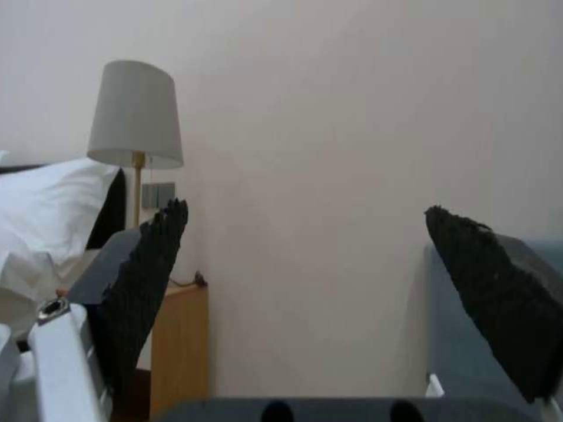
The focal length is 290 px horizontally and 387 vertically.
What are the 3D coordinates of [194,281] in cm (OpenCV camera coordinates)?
(-35.1, 21.4, 115.5)

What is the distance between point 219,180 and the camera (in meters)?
1.264

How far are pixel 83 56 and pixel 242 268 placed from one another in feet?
4.014

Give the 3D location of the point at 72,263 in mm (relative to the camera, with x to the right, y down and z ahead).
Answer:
(-786, 150, 1072)

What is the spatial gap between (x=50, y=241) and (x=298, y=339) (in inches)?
38.46

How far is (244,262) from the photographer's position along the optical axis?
3.970ft

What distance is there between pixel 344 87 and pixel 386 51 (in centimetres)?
18.7

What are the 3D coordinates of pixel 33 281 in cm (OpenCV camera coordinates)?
(-73.8, 15.8, 84.7)

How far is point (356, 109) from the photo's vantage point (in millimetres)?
1124

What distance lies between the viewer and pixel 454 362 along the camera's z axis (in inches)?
32.07

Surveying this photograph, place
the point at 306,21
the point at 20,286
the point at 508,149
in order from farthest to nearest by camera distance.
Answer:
the point at 306,21 → the point at 508,149 → the point at 20,286

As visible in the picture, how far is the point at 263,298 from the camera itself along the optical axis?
3.873ft

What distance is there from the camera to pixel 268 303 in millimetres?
1173

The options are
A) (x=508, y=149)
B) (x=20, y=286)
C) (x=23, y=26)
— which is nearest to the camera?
(x=20, y=286)

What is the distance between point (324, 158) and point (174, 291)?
2.197ft

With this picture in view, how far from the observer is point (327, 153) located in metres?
1.145

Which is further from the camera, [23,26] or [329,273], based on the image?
[23,26]

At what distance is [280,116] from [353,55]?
0.342 m

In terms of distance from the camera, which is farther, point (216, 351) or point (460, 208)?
point (216, 351)

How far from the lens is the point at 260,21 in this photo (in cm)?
125.4

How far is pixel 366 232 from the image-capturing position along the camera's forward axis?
1.087 meters

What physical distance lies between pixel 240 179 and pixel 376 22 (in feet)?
2.365
